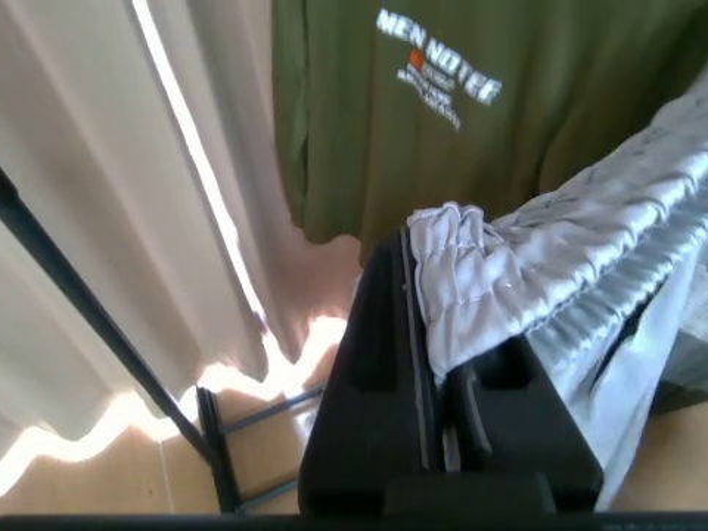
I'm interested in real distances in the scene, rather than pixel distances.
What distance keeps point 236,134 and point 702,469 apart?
1.012m

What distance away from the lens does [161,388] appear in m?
0.694

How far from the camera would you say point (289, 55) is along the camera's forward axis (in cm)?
54.4

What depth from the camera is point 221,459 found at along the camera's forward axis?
960 millimetres

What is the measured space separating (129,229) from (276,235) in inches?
8.54

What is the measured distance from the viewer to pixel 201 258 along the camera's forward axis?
0.768m

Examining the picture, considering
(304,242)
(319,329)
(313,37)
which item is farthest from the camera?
(319,329)

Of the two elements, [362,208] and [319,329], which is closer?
[362,208]

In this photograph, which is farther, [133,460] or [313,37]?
[133,460]

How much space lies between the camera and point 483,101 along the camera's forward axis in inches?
18.26

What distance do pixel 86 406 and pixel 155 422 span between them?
136 millimetres

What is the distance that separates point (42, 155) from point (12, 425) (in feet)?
2.073

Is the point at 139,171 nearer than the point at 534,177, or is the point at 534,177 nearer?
the point at 534,177

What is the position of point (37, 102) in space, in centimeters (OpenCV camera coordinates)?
(-35.0, -18.1, 55.3)

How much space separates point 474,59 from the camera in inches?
17.41

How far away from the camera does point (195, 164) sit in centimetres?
63.4

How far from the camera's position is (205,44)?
0.532 m

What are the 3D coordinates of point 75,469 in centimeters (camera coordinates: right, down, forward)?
(-55.3, 40.7, 98.9)

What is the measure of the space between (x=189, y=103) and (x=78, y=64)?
11.4 centimetres

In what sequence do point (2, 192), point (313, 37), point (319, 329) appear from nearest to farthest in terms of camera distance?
point (2, 192) → point (313, 37) → point (319, 329)

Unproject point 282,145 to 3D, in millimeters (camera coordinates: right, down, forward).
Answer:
(-95, -160, 646)

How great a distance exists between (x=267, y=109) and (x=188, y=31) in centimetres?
15.7

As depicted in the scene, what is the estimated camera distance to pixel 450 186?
0.553m
